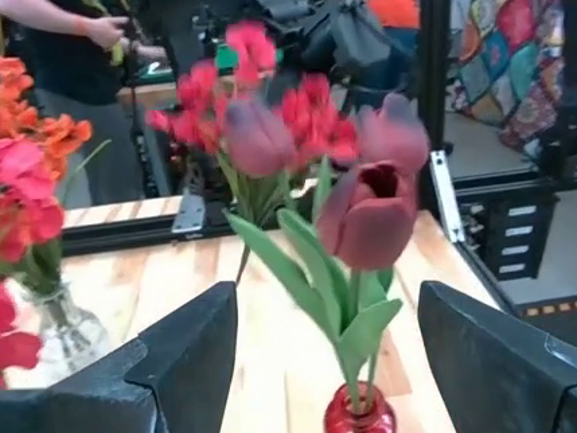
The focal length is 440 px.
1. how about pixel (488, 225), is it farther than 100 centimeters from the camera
no
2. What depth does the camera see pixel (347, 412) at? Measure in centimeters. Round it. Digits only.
30
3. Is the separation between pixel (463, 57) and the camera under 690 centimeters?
yes
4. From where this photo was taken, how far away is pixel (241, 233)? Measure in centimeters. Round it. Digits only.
26
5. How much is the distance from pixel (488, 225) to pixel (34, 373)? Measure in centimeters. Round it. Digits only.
74
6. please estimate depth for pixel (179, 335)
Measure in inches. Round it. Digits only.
3
